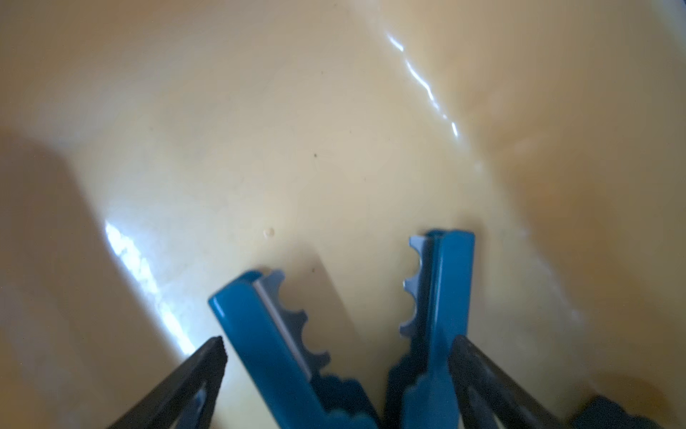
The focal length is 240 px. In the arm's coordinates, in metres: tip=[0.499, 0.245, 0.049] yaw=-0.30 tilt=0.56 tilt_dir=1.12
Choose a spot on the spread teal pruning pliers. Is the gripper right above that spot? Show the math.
Spread teal pruning pliers: pixel (267, 334)
Where the gripper would land: (334, 325)
Offset right in the image ≈ -0.027 m
Offset up in the image ≈ 0.008 m, after correcting for the viewing angle (in raw pixels, the point is below the landing spot)
Image right, in the arm's axes = (cos(yaw), sin(yaw)) = (cos(-0.30), sin(-0.30)) = (0.955, -0.296)
Image up, in the arm's axes = (-sin(yaw), cos(yaw)) = (0.296, 0.955)
Move = offset right · image right + offset up · image up = -0.027 · (0.955, -0.296) + 0.008 · (0.296, 0.955) = (-0.023, 0.016) m
New position = tip + move = (0.499, 0.245) + (-0.023, 0.016) = (0.476, 0.261) m
Distance to move = √((-0.023)² + 0.016²) = 0.028 m
Lined up (within 0.02 m)? 0.028 ≥ 0.02, so no
